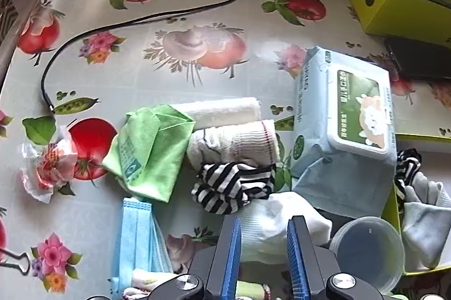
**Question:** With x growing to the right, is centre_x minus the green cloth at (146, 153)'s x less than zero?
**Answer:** No.

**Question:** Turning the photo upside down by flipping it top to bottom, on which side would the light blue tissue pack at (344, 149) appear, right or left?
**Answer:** Right.

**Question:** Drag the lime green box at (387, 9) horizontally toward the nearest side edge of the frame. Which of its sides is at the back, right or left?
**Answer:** Left.

